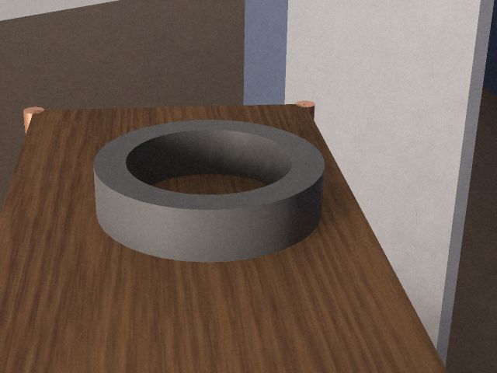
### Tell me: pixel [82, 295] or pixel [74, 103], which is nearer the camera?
Pixel [82, 295]

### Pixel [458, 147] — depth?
53.4 inches

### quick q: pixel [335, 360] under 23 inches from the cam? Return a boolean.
True

